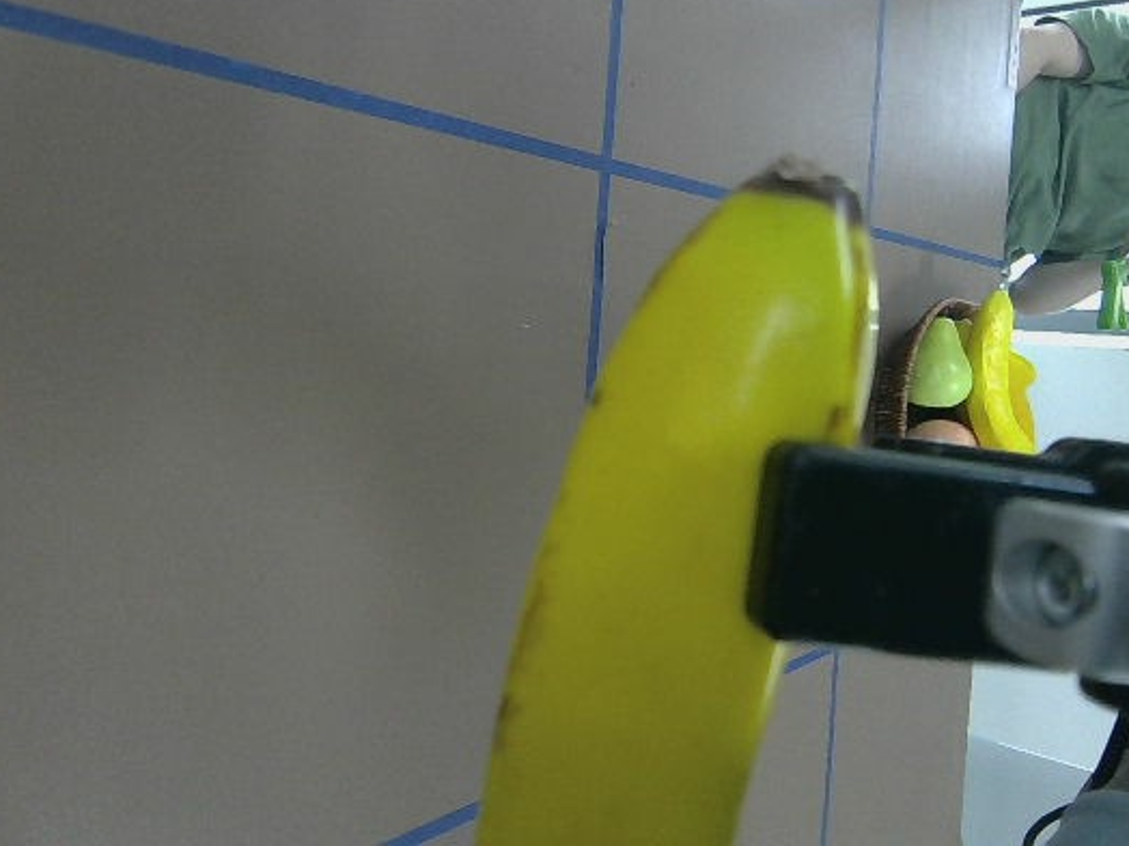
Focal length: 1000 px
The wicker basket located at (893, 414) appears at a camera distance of 96.8 cm.
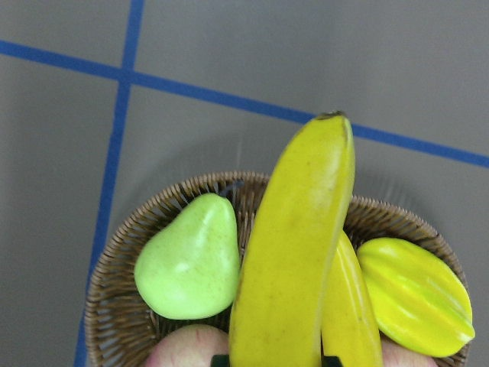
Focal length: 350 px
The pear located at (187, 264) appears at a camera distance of 24.1 cm.
